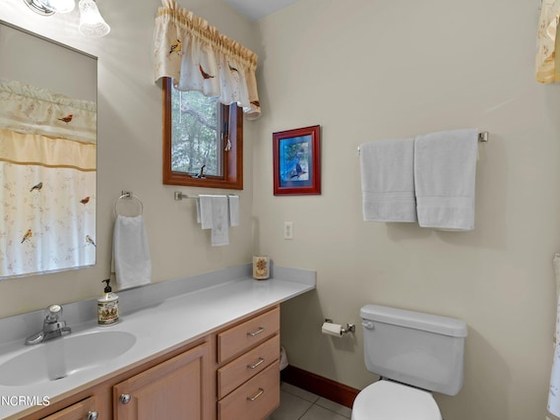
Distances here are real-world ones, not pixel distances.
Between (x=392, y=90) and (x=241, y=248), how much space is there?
140 centimetres

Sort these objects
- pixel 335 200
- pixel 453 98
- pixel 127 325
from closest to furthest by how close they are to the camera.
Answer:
pixel 127 325
pixel 453 98
pixel 335 200

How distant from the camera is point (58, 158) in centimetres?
125

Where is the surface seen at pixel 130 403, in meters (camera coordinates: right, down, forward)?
(-0.49, 0.63, 0.99)

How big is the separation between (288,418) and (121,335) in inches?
44.8

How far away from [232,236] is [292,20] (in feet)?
5.05

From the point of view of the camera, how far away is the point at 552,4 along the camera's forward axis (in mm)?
1154

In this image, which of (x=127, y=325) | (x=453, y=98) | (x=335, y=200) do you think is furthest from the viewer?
(x=335, y=200)

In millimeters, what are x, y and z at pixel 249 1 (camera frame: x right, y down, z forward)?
(-206, -1401, 2045)

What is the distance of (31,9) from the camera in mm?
1197

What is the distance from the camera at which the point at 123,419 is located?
3.19ft

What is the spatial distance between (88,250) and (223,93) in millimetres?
1204

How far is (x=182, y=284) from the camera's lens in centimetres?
176

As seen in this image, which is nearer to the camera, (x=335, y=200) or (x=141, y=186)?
(x=141, y=186)

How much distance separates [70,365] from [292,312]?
134cm

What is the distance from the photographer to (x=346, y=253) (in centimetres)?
189

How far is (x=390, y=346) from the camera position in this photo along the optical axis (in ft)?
5.20

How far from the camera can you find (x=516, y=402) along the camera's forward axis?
143 cm

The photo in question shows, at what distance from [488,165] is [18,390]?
1.98 metres

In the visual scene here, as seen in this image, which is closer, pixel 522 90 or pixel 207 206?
pixel 522 90

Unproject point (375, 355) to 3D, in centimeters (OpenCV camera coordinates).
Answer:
(50, 77, 162)

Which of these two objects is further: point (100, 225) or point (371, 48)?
point (371, 48)

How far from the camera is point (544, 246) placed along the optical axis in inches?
53.6
